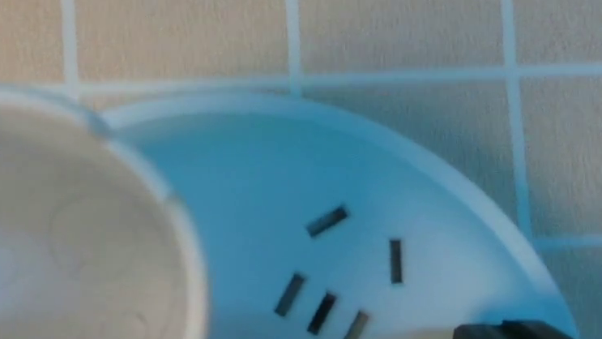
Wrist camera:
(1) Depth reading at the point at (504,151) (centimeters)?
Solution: 15.6 centimetres or so.
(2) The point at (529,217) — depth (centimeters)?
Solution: That's 15.5 centimetres.
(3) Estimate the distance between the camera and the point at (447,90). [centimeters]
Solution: 15.5 centimetres, roughly.
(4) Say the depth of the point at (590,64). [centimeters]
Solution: Maybe 16.1 centimetres.
